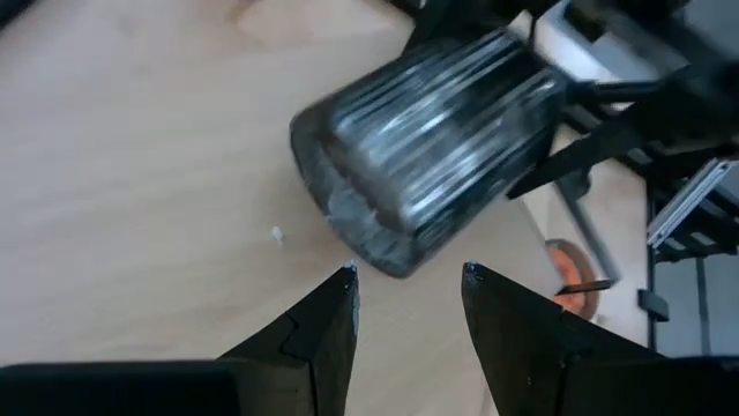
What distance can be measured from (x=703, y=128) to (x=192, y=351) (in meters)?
0.207

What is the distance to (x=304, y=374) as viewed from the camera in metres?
0.056

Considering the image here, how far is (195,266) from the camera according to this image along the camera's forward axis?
153mm

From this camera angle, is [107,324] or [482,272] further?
[107,324]

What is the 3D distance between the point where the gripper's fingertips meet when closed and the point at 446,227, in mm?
31

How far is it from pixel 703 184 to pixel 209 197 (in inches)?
25.16

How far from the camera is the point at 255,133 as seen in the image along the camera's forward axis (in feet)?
0.596

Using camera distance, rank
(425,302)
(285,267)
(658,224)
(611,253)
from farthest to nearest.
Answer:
(658,224) → (611,253) → (425,302) → (285,267)

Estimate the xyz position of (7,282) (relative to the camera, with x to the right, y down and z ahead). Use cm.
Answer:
(-12.6, 2.4, 12.8)

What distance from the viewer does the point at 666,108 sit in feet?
0.447

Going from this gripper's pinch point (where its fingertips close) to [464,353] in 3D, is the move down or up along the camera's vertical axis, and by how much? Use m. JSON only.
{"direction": "down", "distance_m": 0.054}

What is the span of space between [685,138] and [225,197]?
0.617 ft

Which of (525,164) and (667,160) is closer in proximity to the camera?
(525,164)

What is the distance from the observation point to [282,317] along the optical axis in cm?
7.4

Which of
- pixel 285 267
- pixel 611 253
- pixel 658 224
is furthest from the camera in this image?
pixel 658 224

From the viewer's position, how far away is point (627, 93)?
1.549 feet

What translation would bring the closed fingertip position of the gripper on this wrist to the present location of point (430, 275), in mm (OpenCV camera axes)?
(20, 15, 88)

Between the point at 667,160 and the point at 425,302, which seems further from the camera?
the point at 667,160

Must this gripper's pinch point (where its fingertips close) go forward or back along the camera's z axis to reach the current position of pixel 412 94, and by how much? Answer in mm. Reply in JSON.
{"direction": "forward", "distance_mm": 23}

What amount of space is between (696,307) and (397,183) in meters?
2.554

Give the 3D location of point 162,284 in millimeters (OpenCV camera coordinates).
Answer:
(-83, 29, 146)

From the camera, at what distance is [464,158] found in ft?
0.431

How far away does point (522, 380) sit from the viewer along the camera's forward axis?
2.83 inches

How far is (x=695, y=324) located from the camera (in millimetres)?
1906

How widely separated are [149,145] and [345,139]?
0.095m

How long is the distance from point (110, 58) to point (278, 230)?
10.12 inches

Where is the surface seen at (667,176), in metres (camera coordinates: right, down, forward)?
(0.449, -0.054, 0.561)
